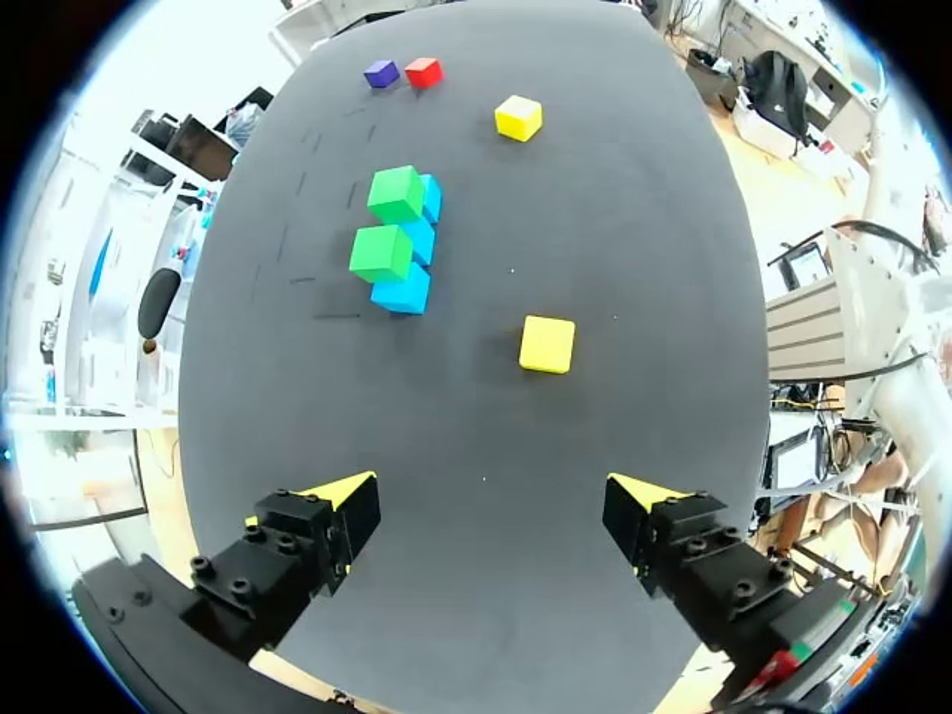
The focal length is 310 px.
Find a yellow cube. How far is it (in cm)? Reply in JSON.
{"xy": [546, 338], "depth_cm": 18.5}
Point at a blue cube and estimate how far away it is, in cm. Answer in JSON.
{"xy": [405, 296], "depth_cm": 20.1}
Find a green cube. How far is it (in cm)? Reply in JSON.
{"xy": [381, 253], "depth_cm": 17.4}
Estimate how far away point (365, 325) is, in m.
0.235
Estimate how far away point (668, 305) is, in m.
0.205
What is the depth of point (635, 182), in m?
0.215
